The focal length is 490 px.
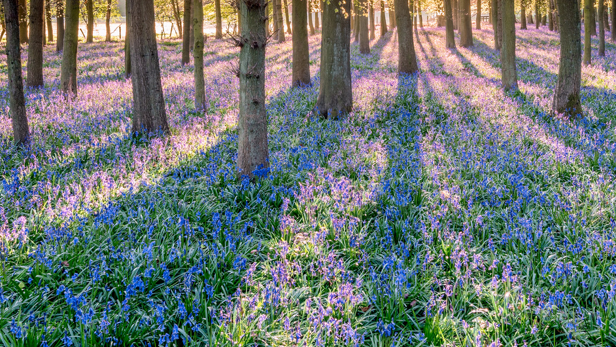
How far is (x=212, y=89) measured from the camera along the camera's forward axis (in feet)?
50.3

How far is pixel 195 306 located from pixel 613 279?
3.20m

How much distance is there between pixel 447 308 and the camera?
371 centimetres

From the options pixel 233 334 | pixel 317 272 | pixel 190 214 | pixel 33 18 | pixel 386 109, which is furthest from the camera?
pixel 33 18

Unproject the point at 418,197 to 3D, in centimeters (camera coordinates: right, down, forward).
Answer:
(138, 26, 595)

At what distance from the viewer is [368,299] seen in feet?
12.8

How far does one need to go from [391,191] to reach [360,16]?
66.5 ft

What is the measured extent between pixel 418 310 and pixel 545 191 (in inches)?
115

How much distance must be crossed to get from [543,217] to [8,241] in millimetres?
5068

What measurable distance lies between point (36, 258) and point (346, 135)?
5.37 meters

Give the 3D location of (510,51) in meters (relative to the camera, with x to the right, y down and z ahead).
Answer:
(5.69, -3.41, 12.78)

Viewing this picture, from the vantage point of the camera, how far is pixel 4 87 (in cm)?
1675

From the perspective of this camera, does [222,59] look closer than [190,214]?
No

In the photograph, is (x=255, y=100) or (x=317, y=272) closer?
(x=317, y=272)

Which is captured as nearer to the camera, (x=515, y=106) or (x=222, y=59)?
(x=515, y=106)

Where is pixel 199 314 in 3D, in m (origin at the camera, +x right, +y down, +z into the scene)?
(-0.74, 0.98, 3.96)

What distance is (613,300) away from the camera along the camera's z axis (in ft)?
11.4

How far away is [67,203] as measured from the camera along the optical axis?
238 inches

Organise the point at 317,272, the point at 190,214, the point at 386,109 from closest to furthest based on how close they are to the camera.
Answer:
the point at 317,272 < the point at 190,214 < the point at 386,109

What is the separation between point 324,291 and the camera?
4.19 metres

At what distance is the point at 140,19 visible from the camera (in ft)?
30.4

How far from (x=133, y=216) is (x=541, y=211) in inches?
171

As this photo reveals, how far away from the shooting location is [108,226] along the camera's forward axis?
537 cm
